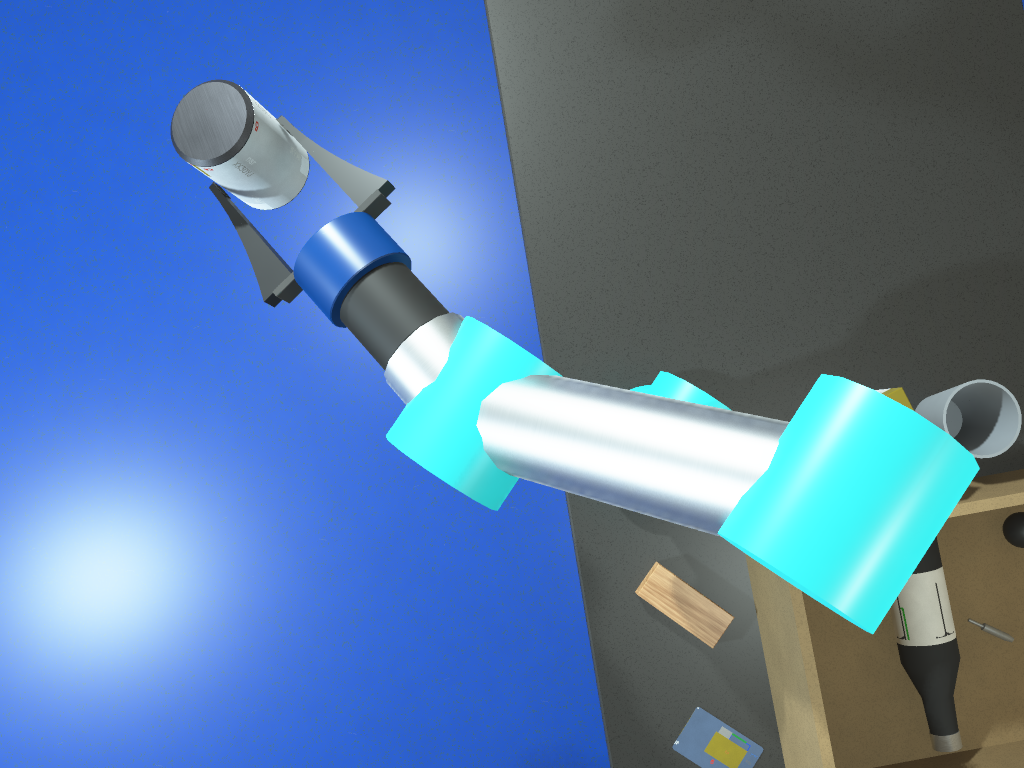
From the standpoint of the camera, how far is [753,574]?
1102 millimetres

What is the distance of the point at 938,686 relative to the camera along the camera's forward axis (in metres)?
1.066

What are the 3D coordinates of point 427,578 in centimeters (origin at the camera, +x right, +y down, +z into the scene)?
(-16.9, 39.0, 204.6)

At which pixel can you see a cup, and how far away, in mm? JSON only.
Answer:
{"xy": [976, 416], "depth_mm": 1102}

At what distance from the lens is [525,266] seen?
207.5cm

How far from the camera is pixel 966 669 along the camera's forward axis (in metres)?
1.118

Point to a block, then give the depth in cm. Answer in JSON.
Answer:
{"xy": [684, 604], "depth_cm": 110.3}

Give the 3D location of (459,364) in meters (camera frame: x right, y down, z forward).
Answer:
(-0.038, -0.014, 0.734)

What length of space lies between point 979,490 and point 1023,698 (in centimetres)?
27.0

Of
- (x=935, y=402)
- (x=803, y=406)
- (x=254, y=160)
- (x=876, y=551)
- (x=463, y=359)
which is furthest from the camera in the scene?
(x=935, y=402)

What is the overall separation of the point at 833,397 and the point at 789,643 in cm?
50.5

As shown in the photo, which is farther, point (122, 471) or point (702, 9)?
point (122, 471)

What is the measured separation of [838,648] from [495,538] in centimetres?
101.0

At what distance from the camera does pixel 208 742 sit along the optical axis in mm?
2031

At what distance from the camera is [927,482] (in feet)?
1.769

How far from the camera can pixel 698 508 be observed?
1.998ft

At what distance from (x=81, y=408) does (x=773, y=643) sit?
1.530 metres

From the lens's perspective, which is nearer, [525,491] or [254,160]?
[254,160]

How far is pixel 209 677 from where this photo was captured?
2.036 m
